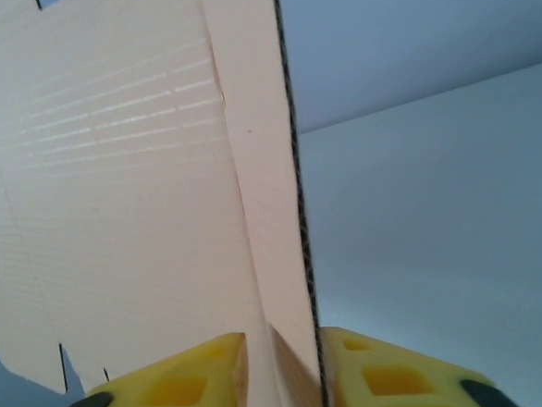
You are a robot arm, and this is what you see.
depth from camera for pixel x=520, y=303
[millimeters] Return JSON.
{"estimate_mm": 280}

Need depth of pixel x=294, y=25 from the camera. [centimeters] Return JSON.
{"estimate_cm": 57.9}

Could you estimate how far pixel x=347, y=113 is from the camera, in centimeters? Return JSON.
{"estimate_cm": 70.7}

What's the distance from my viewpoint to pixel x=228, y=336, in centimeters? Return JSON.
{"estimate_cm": 8.6}

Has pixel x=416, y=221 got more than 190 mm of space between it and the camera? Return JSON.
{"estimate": true}

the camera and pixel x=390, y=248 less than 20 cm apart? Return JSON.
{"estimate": false}

